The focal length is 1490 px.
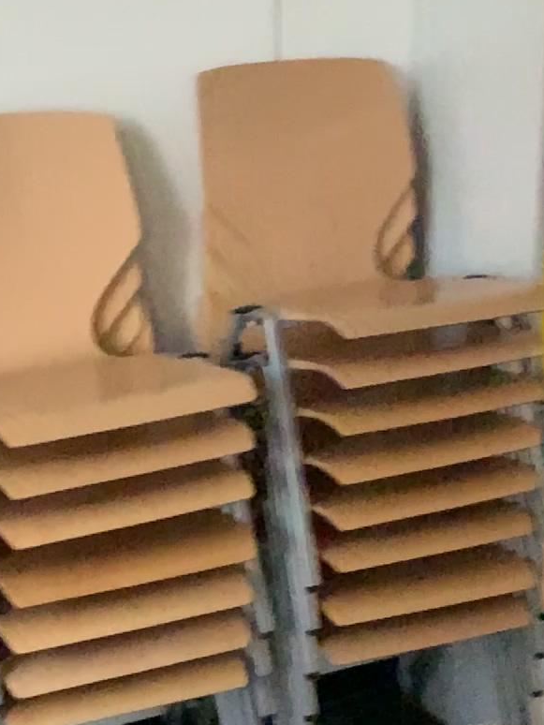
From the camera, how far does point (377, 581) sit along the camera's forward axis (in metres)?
2.52

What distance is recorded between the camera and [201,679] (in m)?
2.36

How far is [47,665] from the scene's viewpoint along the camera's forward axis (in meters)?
2.29

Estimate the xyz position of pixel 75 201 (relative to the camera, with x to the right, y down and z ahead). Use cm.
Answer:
(-34, -27, 256)

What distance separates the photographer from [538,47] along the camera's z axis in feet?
8.82

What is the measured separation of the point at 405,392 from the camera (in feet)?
8.04

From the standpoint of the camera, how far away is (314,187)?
2.77 metres

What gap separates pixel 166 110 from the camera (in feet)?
8.89

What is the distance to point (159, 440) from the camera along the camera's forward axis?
2.25 m

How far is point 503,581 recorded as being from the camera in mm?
2599
